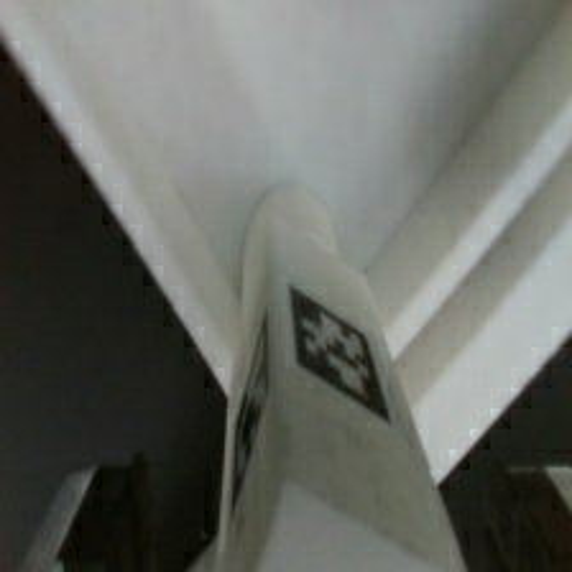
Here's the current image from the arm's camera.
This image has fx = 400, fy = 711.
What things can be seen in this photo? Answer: White panel, white tagged post, gripper fingers
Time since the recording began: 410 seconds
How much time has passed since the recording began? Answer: 410 seconds have passed since the recording began.
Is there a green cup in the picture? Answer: No, there isn't
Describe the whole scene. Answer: A white post with black-and-white square tags on its sides reaches up to the corner of a large white panel with raised edges. The surroundings are dark, and parts of the gripper show at the lower left and right. The picture is rather blurry.
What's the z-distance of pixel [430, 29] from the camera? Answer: 129 mm from the camera.
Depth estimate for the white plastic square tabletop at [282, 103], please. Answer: About 131 mm from the camera.
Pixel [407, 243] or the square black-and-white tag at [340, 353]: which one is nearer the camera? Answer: The square black-and-white tag at [340, 353].
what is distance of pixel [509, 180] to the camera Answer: Approximately 118 mm.
